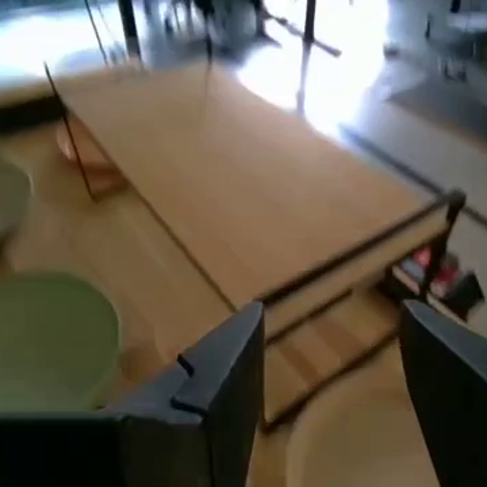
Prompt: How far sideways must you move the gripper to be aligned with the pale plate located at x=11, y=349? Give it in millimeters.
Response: left by 279 millimeters

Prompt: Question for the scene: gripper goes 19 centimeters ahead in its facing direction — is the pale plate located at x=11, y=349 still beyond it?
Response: yes

